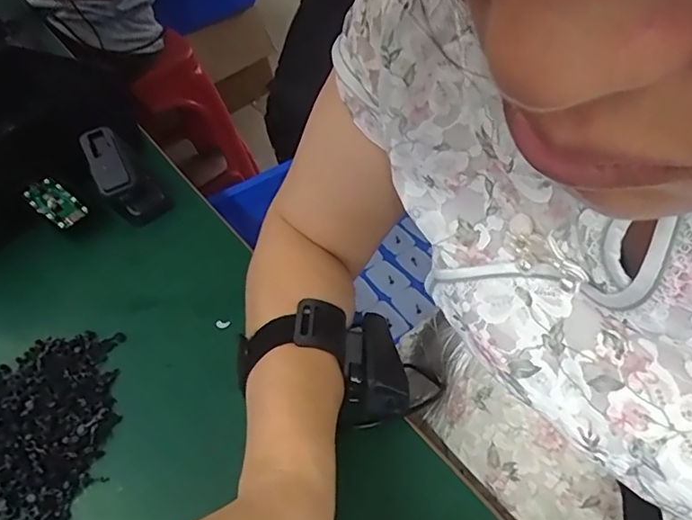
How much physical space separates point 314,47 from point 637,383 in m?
0.79

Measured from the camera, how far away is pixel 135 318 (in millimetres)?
432

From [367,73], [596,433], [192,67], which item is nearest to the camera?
[596,433]

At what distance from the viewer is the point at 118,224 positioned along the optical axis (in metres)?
0.50

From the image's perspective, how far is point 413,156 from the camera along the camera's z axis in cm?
26.9

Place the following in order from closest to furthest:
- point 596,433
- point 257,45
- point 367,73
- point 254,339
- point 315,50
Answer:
point 596,433 → point 367,73 → point 254,339 → point 315,50 → point 257,45

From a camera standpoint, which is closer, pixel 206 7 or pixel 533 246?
pixel 533 246

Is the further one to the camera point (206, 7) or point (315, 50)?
point (206, 7)

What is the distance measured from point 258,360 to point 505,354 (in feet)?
0.46

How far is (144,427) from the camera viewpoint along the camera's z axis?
0.37m

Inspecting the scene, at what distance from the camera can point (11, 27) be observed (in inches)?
32.45

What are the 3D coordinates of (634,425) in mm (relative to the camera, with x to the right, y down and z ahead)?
(120, 69, 224)

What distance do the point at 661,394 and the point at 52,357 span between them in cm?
39.4

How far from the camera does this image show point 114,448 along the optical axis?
0.36 m

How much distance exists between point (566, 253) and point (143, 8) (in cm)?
109.8

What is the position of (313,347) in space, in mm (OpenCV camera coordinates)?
(-19, 50, 312)

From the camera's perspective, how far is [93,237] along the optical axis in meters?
0.50

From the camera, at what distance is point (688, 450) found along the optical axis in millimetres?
212

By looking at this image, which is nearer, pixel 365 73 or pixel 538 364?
pixel 538 364

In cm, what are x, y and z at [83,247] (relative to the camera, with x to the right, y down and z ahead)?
(-23.7, -1.1, 49.4)

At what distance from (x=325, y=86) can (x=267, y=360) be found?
0.547 feet

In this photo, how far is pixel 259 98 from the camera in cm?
180.7

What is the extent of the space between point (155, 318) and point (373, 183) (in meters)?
0.22
